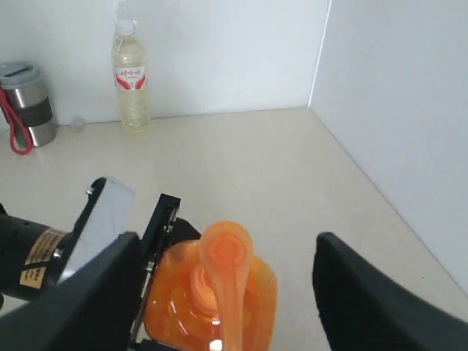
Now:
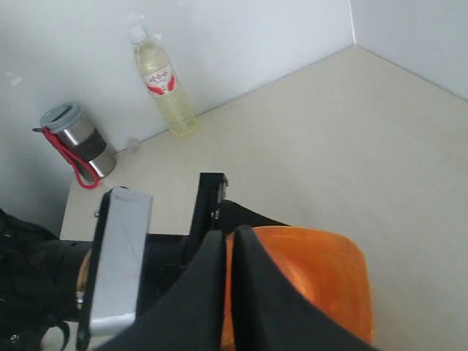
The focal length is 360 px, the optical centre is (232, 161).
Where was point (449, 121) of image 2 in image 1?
[361, 201]
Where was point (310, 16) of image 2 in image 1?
[280, 70]
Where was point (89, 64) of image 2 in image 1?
[65, 35]
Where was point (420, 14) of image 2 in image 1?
[366, 108]
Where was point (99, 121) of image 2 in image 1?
[52, 91]
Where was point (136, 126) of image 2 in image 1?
[88, 108]
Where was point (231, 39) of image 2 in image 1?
[208, 63]
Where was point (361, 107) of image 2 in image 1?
[298, 165]
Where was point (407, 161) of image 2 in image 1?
[321, 224]
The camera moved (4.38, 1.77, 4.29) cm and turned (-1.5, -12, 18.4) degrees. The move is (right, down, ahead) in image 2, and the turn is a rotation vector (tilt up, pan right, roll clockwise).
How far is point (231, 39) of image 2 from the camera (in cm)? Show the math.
Match in image 1: (208, 63)
Lens distortion: small
Corrected for the turn = (208, 63) rotated by (1.5, 12, -18.4) degrees = (251, 54)
Parallax in x = 251 - 231 = 20 px
Pixels from centre = 251 - 232 = 19 px
Depth = (focal length * move right - pixels from centre * move ahead) / parallax = (360 * 4.38 - 19 * 4.29) / 20 = (1576.8 - 81.51) / 20 = 1495.29 / 20 = 74.8 cm
